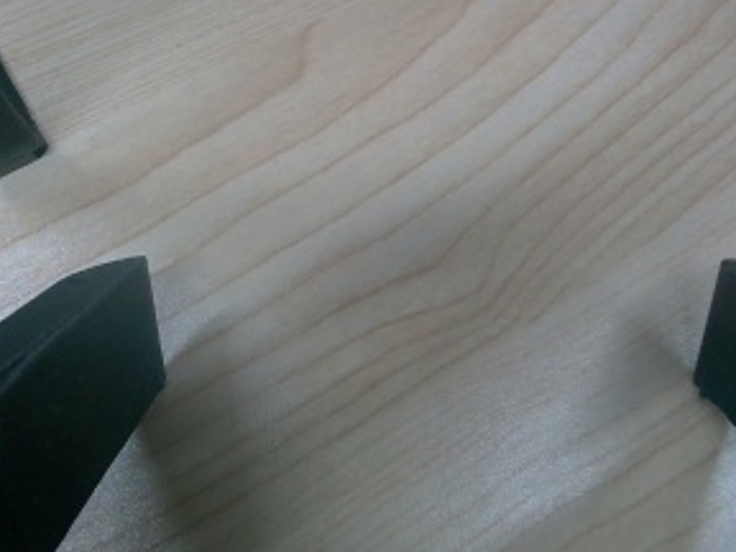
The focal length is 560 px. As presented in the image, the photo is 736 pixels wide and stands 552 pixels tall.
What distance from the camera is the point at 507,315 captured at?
0.128 metres

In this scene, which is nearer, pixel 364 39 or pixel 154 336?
pixel 154 336

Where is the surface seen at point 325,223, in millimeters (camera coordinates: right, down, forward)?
(-10, -13, 137)

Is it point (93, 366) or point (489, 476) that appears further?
point (489, 476)

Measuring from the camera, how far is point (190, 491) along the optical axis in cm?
11.3

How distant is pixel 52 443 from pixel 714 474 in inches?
4.79

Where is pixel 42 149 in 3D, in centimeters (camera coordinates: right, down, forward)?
(-8.4, -3.3, 14.4)

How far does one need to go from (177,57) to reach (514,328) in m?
0.119

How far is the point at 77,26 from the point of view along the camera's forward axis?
0.163 m

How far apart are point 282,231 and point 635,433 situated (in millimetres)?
92

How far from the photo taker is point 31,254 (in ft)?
0.441

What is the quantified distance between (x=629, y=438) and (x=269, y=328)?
0.270ft

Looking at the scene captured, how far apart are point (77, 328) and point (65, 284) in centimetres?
1.6

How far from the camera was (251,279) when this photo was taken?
132 millimetres

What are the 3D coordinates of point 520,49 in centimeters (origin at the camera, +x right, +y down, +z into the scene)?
(4.4, -6.6, 16.0)

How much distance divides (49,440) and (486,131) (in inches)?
4.82

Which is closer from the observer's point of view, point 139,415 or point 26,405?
point 26,405

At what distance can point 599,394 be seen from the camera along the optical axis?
0.120m

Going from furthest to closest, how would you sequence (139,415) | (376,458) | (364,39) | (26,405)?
(364,39) > (376,458) > (139,415) > (26,405)

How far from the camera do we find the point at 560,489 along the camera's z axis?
0.370 ft

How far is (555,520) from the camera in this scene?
0.111 metres

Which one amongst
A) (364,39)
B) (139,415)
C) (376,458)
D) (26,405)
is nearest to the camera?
(26,405)

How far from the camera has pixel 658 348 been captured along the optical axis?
0.407 feet
